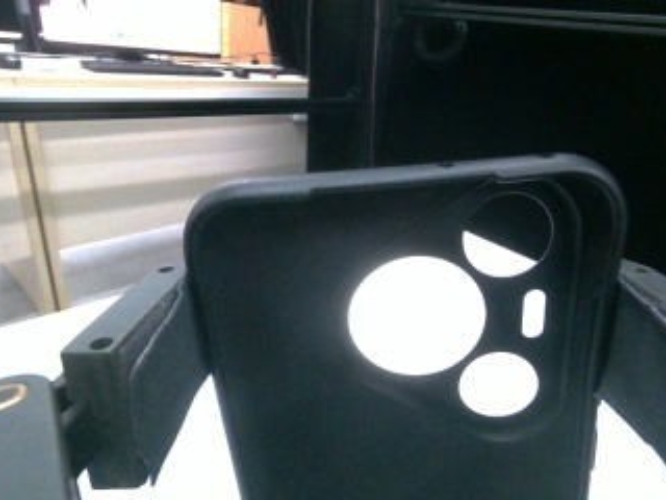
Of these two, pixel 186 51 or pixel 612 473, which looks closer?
pixel 612 473

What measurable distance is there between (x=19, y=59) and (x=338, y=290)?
1.669 meters

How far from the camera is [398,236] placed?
0.275ft

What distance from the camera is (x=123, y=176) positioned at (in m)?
1.477

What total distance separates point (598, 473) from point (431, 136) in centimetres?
141.2

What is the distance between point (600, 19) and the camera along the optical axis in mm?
1066

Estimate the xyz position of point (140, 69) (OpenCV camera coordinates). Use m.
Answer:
(-0.644, -0.604, 1.534)

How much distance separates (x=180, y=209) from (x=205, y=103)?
617 millimetres

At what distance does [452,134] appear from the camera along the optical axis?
4.984ft

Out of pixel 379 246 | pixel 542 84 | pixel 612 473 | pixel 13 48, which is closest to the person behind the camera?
pixel 379 246

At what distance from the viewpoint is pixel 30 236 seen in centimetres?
133.1

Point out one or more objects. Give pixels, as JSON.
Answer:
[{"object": "black phone case", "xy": [400, 344]}]

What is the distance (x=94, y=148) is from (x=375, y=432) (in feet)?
4.996

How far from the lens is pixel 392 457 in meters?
0.093

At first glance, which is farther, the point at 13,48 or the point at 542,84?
the point at 13,48

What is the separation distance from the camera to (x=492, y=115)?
139.2 cm

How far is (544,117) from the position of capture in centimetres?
127.2

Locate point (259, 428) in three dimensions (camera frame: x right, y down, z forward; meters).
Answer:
(-0.015, 0.036, 0.092)
